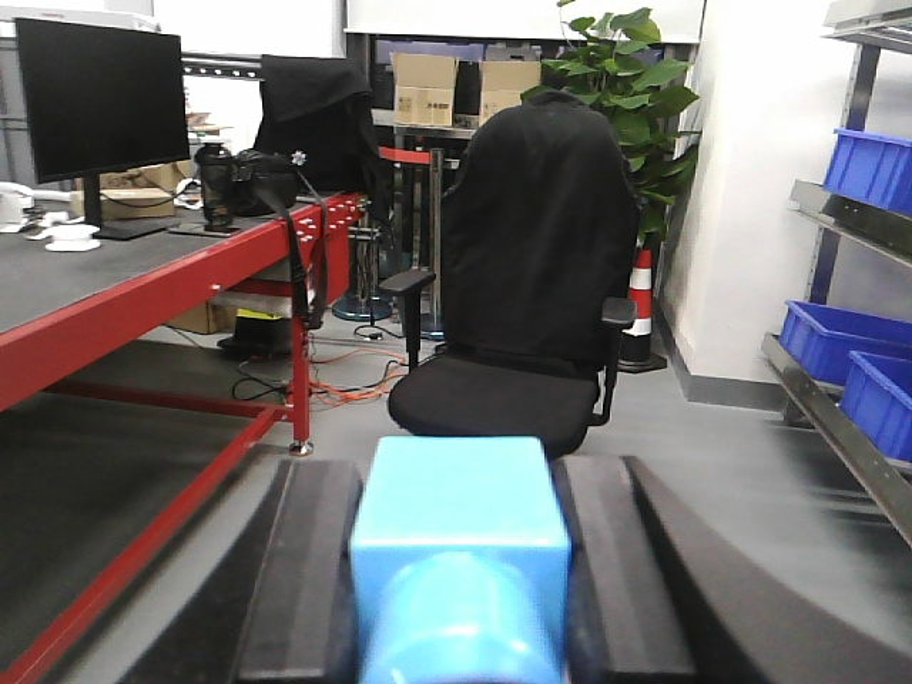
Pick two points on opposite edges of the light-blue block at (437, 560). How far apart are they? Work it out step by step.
True size ≈ 2.6 cm
Edge pixels: (352, 560), (569, 560)
Size in the image = 569 − 352 = 217 px
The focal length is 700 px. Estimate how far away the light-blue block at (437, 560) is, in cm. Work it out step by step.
Depth = focal length × true size / size in the image = 700 × 2.6 / 217 = 8.4 cm
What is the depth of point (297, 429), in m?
2.044
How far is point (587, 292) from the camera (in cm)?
178.4
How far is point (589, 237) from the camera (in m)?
1.774
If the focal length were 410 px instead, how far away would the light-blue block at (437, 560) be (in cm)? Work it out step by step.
Depth = focal length × true size / size in the image = 410 × 2.6 / 217 = 4.9 cm
